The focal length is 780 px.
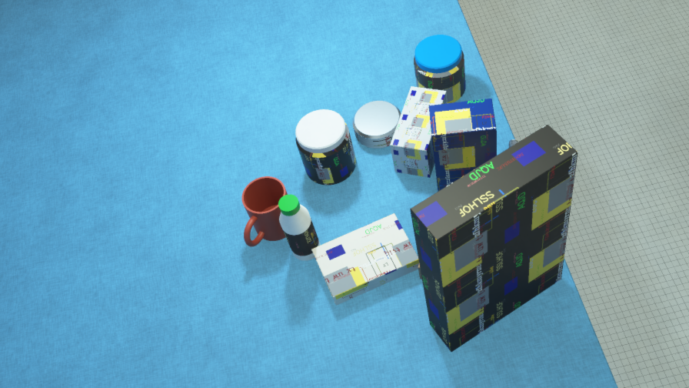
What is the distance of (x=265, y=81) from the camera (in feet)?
4.864

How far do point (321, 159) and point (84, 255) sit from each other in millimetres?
437

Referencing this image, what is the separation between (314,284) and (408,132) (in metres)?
0.285

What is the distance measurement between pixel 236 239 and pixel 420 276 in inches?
12.35

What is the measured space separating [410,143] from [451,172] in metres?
0.081

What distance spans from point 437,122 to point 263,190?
0.309 metres

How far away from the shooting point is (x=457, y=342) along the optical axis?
1.103 m

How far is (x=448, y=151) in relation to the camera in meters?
1.180

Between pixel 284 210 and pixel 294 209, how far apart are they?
0.014m

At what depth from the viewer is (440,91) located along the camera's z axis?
130.0 centimetres

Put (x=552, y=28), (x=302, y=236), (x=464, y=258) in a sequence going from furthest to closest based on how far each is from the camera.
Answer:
(x=552, y=28)
(x=302, y=236)
(x=464, y=258)

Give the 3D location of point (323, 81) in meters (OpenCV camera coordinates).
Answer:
(-0.039, -0.208, 1.457)

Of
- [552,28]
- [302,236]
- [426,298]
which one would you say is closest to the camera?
[426,298]

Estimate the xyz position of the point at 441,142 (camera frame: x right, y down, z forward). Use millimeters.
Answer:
(143, -76, 1164)

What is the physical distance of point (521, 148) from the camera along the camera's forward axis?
91.8 cm

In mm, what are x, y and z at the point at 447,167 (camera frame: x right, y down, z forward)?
(160, -41, 1214)

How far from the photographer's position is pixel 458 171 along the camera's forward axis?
48.12 inches

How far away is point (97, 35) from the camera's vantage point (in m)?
1.637

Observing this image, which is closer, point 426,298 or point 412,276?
point 426,298

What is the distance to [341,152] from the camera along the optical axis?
1.259m

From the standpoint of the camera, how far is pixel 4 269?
1.332 meters

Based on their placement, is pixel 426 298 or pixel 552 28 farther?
pixel 552 28

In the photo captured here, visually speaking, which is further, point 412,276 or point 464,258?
point 412,276
